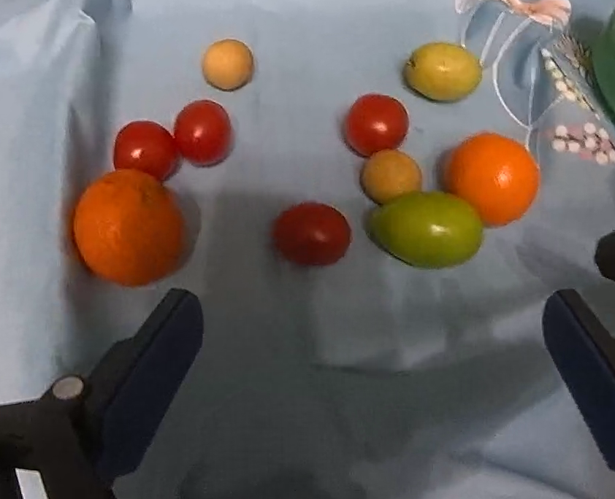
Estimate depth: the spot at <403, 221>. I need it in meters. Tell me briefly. The spot at <403, 221> lies at roughly 0.174 m from the camera.
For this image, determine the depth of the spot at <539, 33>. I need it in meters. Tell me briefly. The spot at <539, 33> is at a depth of 0.247 m.
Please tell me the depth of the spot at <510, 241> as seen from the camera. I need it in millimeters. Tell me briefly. The spot at <510, 241> is at a depth of 204 mm.
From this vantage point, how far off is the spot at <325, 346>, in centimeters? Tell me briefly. The z-distance from the camera to the spot at <325, 346> is 16.7 cm.
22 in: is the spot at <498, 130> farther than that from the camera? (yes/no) No.
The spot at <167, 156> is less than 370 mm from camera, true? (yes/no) Yes.
